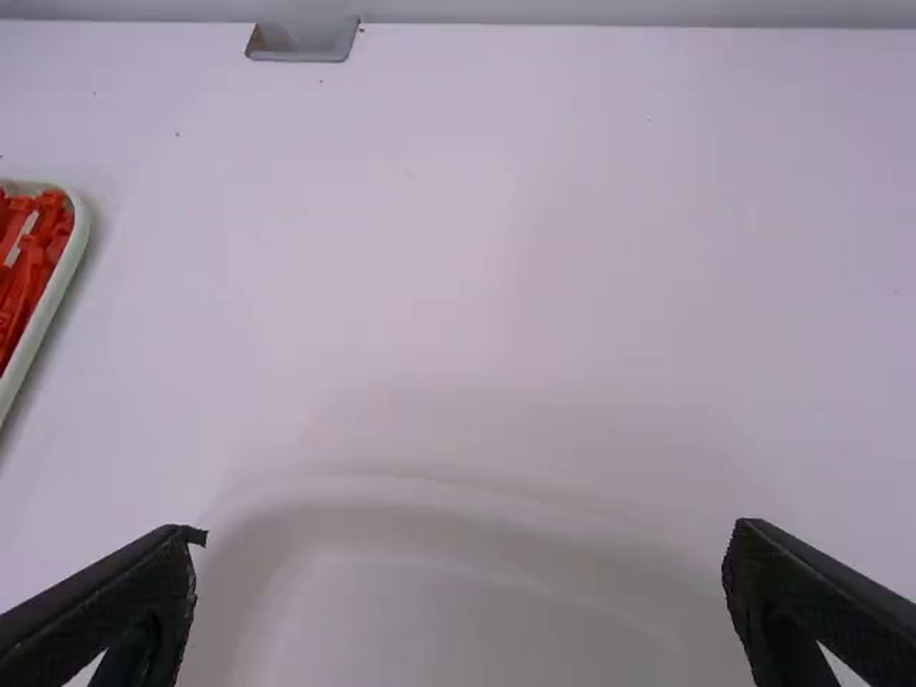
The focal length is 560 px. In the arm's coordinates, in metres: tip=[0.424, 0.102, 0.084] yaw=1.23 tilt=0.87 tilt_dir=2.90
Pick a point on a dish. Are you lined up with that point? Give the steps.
Dish: at (458, 601)
Spot straight below the gripper: (505, 574)
Gap right in the image ~ -0.017 m
Gap up in the image ~ -0.009 m
Image right, in the arm's axes = (cos(yaw), sin(yaw)) = (cos(1.23), sin(1.23)) = (0.334, 0.942)
Image up, in the arm's axes = (-sin(yaw), cos(yaw)) = (-0.942, 0.334)
Move = gap right * image right + gap up * image up = -0.017 * (0.334, 0.942) + (-0.009) * (-0.942, 0.334) = (0.003, -0.019) m
New position = tip + move = (0.424, 0.102) + (0.003, -0.019) = (0.427, 0.083) m
Length of the move = sqrt(0.003**2 + (-0.019)**2) = 0.019 m
Lined up (within 0.02 m)? 0.019 < 0.02, so yes
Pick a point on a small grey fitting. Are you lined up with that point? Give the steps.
Small grey fitting: at (301, 39)
Spot straight below the gripper: (505, 574)
Gap right in the image ~ -0.112 m
Gap up in the image ~ 0.304 m
Image right, in the arm's axes = (cos(yaw), sin(yaw)) = (cos(1.23), sin(1.23)) = (0.334, 0.942)
Image up, in the arm's axes = (-sin(yaw), cos(yaw)) = (-0.942, 0.334)
Move = gap right * image right + gap up * image up = -0.112 * (0.334, 0.942) + 0.304 * (-0.942, 0.334) = (-0.324, -0.004) m
New position = tip + move = (0.424, 0.102) + (-0.324, -0.004) = (0.100, 0.098) m
Length of the move = sqrt((-0.324)**2 + (-0.004)**2) = 0.324 m
Lined up (within 0.02 m)? 0.324 >= 0.02, so no
